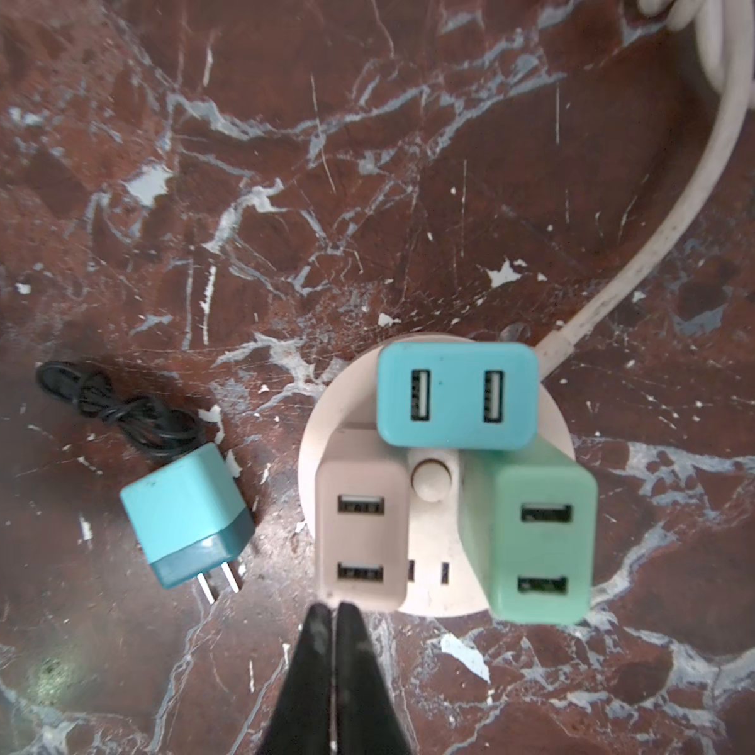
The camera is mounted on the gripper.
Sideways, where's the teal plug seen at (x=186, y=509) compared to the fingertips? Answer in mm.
60 millimeters to the left

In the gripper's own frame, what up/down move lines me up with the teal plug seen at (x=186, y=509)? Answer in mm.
34 millimeters down

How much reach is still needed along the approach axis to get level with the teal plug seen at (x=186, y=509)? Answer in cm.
7.1 centimeters

